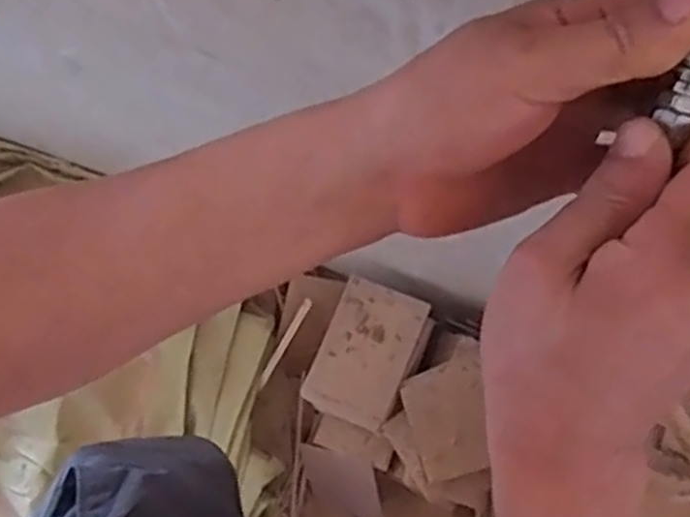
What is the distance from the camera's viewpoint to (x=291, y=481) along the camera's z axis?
1346 millimetres

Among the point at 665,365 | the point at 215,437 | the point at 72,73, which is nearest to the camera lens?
the point at 665,365

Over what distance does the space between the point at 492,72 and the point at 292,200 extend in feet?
0.295

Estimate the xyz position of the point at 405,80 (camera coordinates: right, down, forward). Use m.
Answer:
(0.023, -0.068, 0.297)

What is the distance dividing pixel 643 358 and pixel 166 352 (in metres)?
1.117

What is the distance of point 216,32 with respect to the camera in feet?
1.941

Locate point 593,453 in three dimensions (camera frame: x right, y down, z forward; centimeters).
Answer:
(9.0, 7.1, 28.6)

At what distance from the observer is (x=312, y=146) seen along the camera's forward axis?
304 millimetres

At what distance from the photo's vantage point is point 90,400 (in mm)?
1276

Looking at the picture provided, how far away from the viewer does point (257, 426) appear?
127.1 centimetres

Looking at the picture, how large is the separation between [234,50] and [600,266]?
1.409 feet

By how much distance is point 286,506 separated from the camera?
135.1 centimetres

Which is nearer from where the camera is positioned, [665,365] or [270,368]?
[665,365]

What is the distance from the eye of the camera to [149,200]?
31.8 centimetres

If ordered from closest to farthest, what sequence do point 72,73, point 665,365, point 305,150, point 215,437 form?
point 665,365, point 305,150, point 72,73, point 215,437

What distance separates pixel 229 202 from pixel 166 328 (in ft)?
0.234

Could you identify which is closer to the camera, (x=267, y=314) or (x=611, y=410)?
(x=611, y=410)

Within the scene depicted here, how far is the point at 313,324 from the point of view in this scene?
1291mm

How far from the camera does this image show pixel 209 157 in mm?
319

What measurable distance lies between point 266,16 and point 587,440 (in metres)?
0.367

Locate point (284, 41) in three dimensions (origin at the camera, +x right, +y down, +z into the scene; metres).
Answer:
(-0.044, -0.157, 0.555)

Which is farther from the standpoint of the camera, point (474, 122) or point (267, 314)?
point (267, 314)
